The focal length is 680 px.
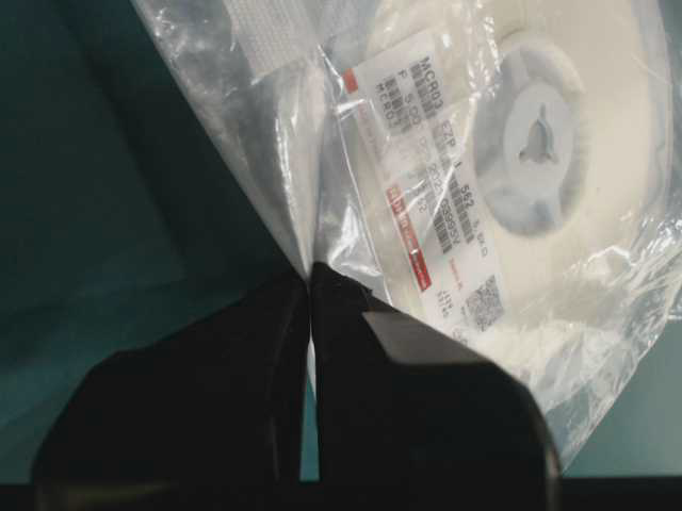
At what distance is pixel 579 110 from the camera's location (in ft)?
0.703

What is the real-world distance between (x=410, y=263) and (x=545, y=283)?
0.192ft

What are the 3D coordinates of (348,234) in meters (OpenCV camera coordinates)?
(0.005, -0.004, 0.175)

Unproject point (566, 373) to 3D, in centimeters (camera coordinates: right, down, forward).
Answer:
(8.2, 4.2, 23.4)

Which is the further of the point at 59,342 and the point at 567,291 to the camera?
the point at 567,291

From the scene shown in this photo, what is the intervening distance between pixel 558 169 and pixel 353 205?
0.252ft

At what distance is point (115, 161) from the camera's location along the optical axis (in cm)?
13.4

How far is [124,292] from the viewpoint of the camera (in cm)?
13.8

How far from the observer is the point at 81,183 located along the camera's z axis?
0.429ft

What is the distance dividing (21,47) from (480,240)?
12.8 centimetres

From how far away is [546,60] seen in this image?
20.1 cm

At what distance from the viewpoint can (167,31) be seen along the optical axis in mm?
156

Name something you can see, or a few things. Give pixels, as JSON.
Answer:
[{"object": "clear zip bag", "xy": [321, 203]}]

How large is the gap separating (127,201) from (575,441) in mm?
189

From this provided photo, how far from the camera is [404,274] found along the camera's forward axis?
0.604ft

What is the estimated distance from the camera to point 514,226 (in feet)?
0.666

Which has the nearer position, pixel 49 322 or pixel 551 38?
pixel 49 322

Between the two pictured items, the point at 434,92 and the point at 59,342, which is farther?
the point at 434,92
